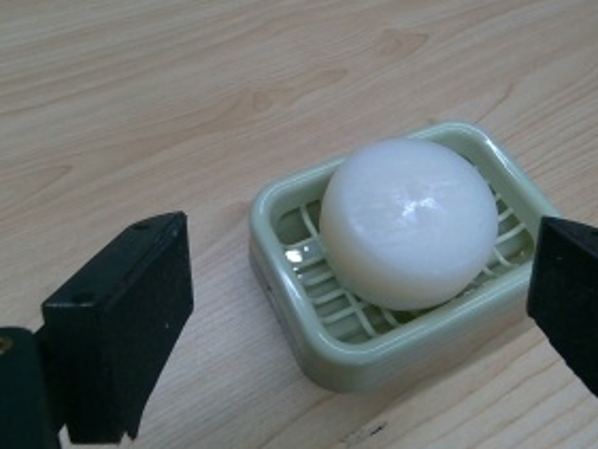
Operator: Now determine: the pale green slatted soap dish located at (364, 364) or the spot at (426, 1), which is farther from the camera?
Robot: the spot at (426, 1)
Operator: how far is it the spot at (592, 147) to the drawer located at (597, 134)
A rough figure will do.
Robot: The camera can't see the drawer from here.
Operator: Where in the image can you see the round white soap bar?
Robot: (409, 222)
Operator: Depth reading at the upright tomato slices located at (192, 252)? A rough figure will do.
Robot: This photo doesn't show any upright tomato slices.
